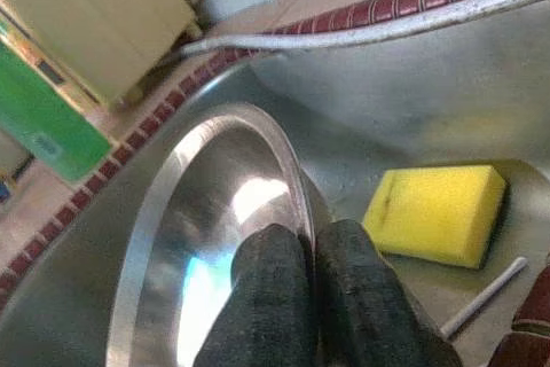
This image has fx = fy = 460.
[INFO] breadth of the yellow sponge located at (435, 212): 9.1 cm
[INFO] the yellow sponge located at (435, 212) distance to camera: 30.7 cm
